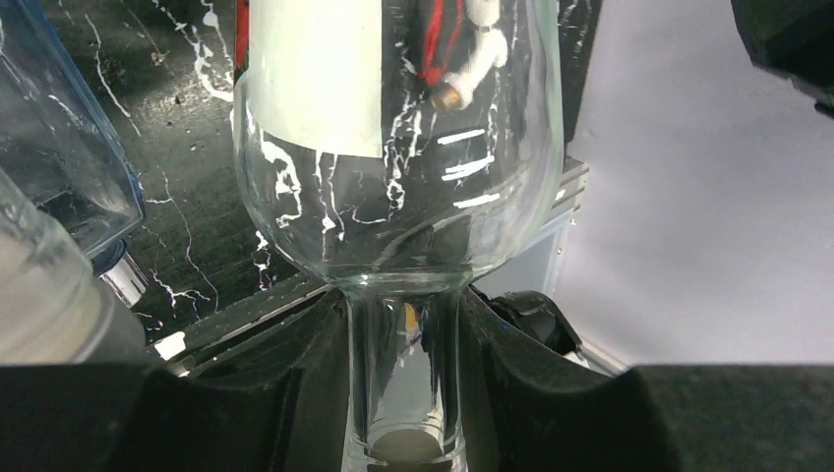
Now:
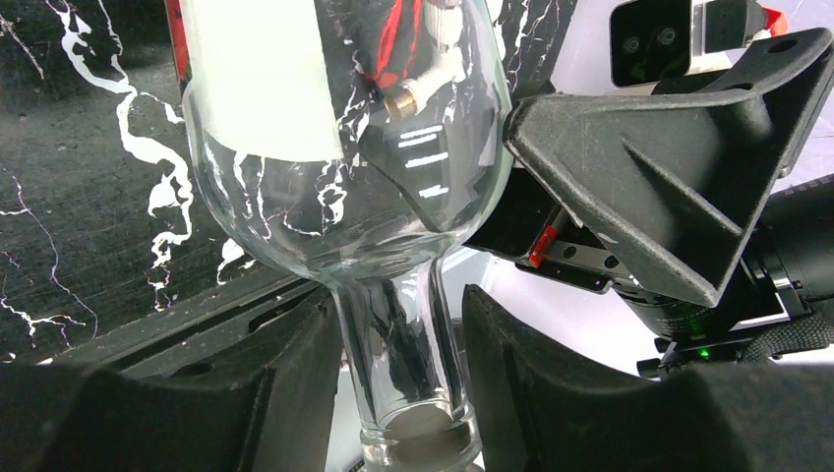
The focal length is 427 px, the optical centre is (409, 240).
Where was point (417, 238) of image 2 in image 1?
moved
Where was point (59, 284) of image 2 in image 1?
[191, 262]
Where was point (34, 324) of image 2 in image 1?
[175, 297]
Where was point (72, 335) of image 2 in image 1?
[200, 309]
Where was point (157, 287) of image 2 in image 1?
[261, 268]
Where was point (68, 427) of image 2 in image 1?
on the gripper
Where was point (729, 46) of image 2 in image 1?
out of view
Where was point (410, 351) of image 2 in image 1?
moved
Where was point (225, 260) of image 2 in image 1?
hidden
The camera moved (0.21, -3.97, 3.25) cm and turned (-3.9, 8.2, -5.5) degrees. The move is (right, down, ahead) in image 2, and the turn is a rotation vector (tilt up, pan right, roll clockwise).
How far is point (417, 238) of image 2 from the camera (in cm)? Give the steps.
Same point in image 1: it moved, so can't triangulate
Depth ~ 11.6 cm
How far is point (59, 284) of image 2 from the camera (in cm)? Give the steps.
Same point in image 1: (191, 262)
Lens distortion: small
Without the rotation = (191, 262) rotated by (3.9, -8.2, 5.5) degrees = (107, 208)
Parallax in y = 208 - 284 = -76 px
Pixels from centre = 208 - 240 = -32 px
Depth = (focal length * move down - pixels from centre * move ahead) / parallax = (427 * (-3.97) - (-32) * 3.25) / (-76) = (-1695.19 - (-104)) / (-76) = -1591.19 / (-76) = 20.9 cm
